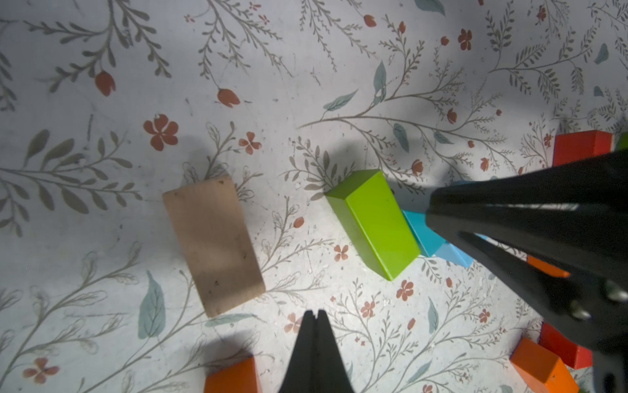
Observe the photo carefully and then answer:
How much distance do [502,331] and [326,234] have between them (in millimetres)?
222

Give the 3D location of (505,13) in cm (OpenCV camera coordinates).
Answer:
(16.9, -15.1, 19.4)

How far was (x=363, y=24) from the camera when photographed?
0.490ft

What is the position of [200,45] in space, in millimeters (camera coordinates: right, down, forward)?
(-61, -76, 118)

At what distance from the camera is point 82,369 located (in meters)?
0.110

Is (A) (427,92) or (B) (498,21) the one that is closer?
(A) (427,92)

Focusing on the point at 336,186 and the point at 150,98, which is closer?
the point at 150,98

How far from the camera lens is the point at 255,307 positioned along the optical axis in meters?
0.137

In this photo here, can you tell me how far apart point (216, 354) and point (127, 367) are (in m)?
0.043

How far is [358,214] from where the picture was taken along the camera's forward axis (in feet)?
0.408

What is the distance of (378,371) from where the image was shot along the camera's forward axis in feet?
0.564

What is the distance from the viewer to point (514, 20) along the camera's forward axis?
0.199 metres

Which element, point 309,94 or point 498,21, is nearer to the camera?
point 309,94

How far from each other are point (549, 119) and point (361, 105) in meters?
0.221

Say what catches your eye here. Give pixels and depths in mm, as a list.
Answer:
- tan block (214, 245): 101 mm
- floral table (102, 238): 109 mm
- teal block (422, 235): 143 mm

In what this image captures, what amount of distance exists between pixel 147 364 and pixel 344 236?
0.132 metres

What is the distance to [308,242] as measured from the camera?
146 millimetres

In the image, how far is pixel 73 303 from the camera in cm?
10.7
